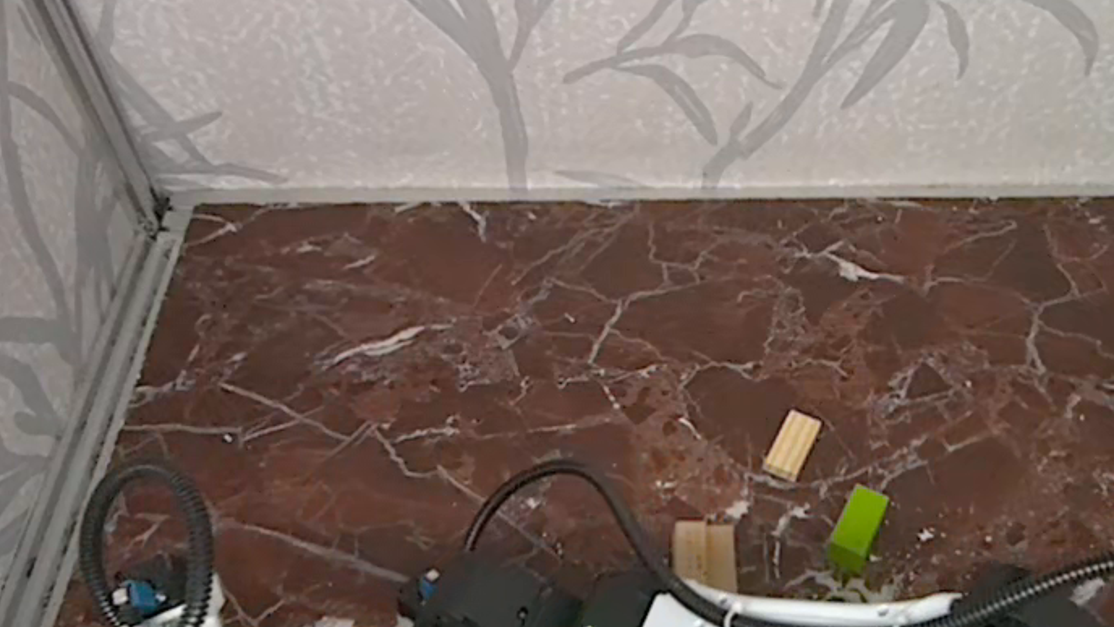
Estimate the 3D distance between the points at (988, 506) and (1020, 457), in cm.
6.5
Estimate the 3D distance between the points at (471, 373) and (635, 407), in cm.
15.5
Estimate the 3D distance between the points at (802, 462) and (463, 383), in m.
0.317
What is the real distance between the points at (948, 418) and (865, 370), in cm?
8.9
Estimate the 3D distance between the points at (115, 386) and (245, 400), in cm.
14.0
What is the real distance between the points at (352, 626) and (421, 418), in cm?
19.8
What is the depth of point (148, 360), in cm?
110.9
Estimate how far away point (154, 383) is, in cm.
109.3
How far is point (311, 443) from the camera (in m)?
1.053
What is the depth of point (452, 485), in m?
1.025
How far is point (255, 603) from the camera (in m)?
0.953
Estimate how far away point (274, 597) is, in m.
0.960
